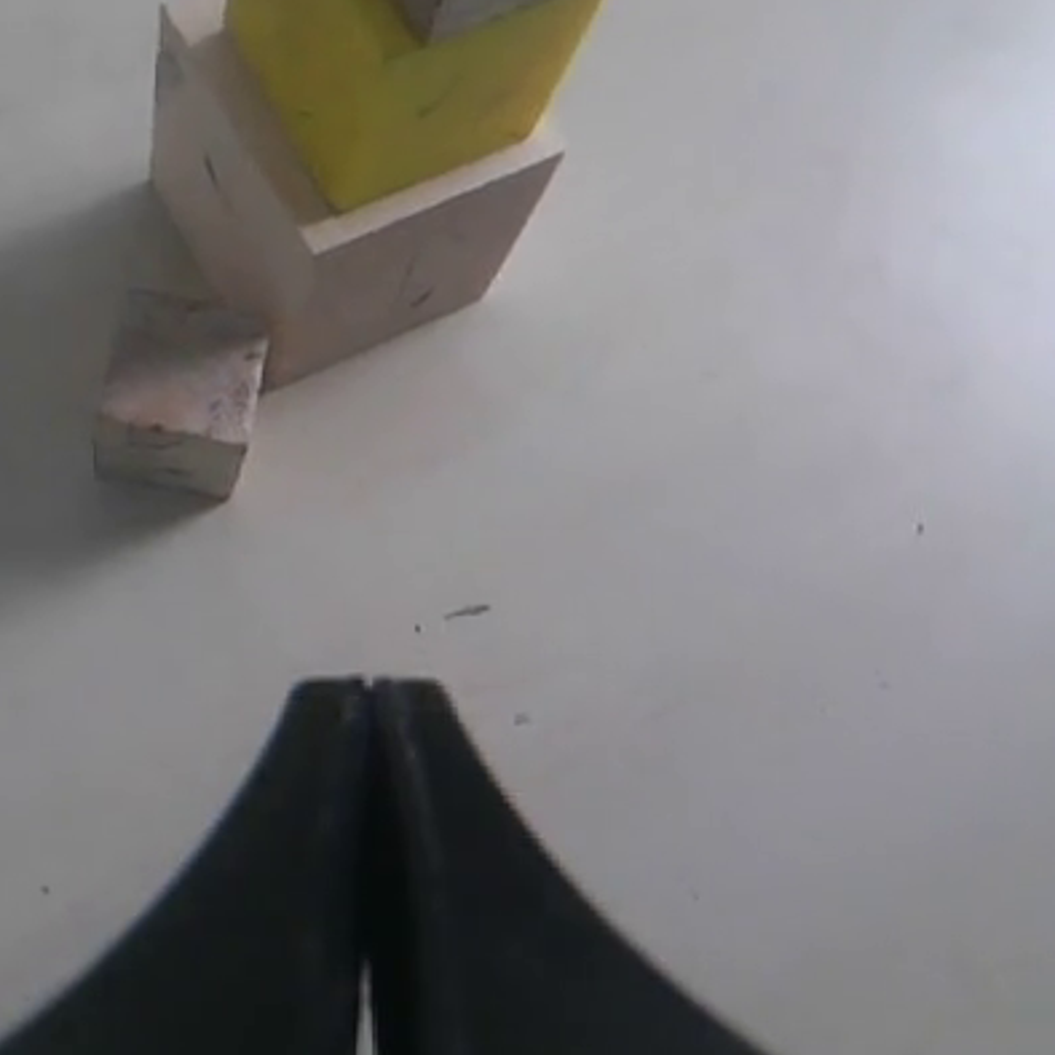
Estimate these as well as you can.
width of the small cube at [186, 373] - 39 millimetres.
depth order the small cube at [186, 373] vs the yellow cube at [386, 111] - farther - The small cube.
